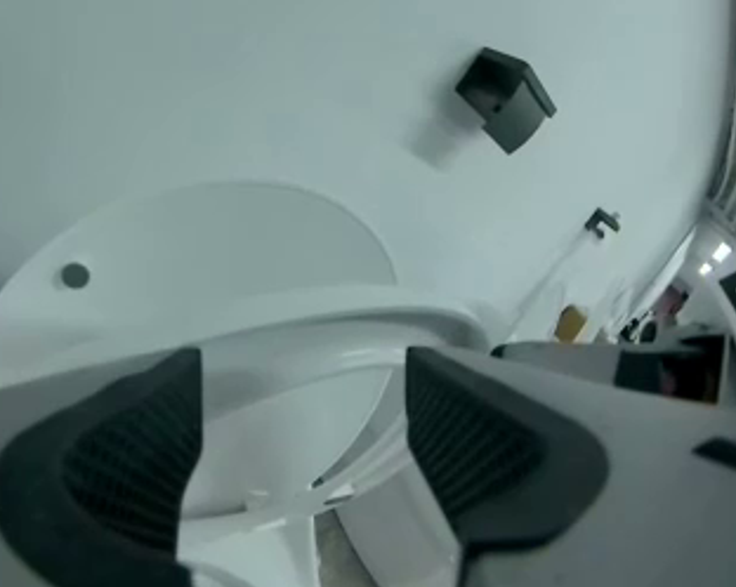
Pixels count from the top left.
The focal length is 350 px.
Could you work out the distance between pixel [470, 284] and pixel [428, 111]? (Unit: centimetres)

70 centimetres

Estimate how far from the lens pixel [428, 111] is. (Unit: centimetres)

59 centimetres

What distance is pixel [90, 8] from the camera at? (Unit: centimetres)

23 centimetres

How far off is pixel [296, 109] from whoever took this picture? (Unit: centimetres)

46 centimetres

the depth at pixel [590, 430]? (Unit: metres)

0.06 metres

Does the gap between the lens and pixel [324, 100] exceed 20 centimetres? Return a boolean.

True

